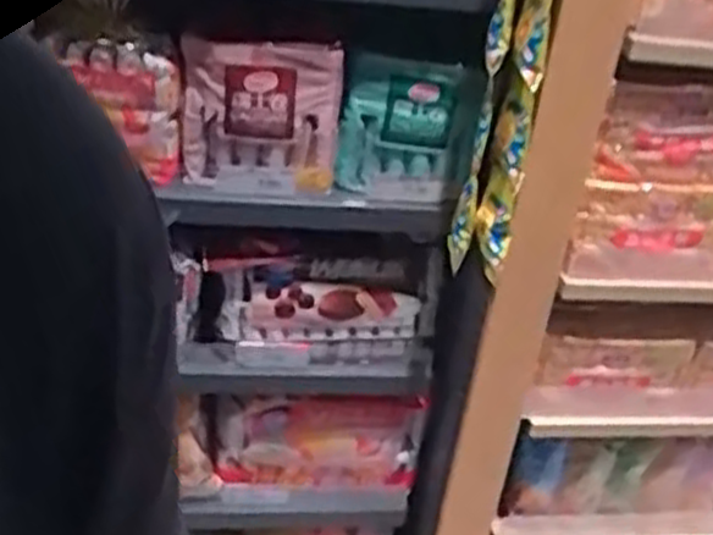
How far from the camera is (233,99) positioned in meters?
1.094

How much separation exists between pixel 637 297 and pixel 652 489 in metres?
0.351

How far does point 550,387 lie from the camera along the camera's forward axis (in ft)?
4.183

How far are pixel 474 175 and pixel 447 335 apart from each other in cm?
26.2

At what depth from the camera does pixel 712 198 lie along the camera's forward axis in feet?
3.841

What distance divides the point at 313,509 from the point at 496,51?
0.787 m

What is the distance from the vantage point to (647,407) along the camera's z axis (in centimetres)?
132.0

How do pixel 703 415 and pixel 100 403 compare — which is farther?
pixel 703 415

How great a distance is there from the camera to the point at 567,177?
1112 mm

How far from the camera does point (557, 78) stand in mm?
1057

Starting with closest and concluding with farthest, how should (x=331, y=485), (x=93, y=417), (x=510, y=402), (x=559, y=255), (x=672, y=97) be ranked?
(x=93, y=417) → (x=672, y=97) → (x=559, y=255) → (x=510, y=402) → (x=331, y=485)

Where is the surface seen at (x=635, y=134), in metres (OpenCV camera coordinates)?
(0.317, -0.151, 1.096)

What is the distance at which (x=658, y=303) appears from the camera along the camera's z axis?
1.238 m

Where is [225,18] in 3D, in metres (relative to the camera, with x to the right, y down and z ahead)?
(-0.151, -0.285, 1.106)

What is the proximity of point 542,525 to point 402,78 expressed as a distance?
0.699m

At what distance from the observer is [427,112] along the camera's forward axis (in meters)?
1.136

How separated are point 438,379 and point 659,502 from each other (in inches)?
15.93

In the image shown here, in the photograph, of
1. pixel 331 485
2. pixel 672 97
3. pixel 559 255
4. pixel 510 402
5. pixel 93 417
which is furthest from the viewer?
pixel 331 485

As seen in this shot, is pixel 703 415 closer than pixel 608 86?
No

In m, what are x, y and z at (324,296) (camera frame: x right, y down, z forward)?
(-0.042, 0.038, 1.267)

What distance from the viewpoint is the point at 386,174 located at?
116.7 centimetres

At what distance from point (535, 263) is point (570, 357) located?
156 mm

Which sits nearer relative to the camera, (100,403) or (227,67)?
(100,403)
